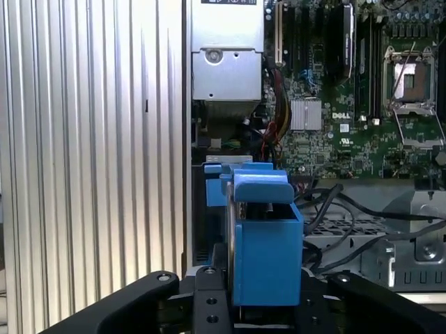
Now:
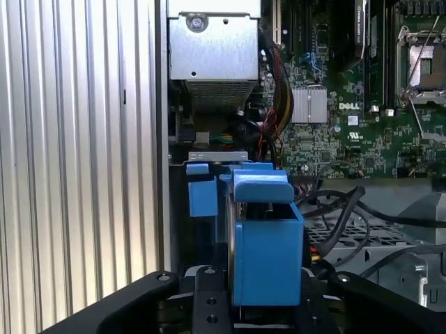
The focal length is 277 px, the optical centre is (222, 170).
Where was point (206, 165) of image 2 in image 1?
[220, 166]
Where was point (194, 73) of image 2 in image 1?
[211, 94]
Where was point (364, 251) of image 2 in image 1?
[349, 239]
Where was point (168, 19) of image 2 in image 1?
[192, 52]
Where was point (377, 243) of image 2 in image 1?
[361, 233]
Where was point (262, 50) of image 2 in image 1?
[265, 69]
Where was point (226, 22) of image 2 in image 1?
[236, 55]
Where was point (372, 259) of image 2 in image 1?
[355, 246]
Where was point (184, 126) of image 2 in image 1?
[201, 134]
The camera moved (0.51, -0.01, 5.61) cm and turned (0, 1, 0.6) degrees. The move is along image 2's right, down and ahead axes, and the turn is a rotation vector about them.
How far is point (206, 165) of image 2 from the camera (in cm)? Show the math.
In image 1: (220, 166)
Lens distortion: small
With the camera's turn undone = (220, 166) rotated by (0, -1, -0.6) degrees = (215, 166)
Shift in x = 215 − 206 = 9 px, too small to triangulate
Depth by eye ≈ 20.2 cm
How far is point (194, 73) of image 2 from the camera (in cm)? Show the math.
In image 1: (211, 94)
Lens distortion: small
With the camera's turn undone = (211, 94) rotated by (0, -1, -0.6) degrees = (205, 94)
Shift in y = 94 − 73 = 21 px
Pixels from centre = 94 − 170 = -76 px
Depth = (focal length × move down − pixels from centre × move ahead) ÷ shift = (277 × (-0.01) − (-76) × 5.61) ÷ 21 = (-2.77 − (-426.36)) ÷ 21 = 423.59 ÷ 21 = 20.2 cm
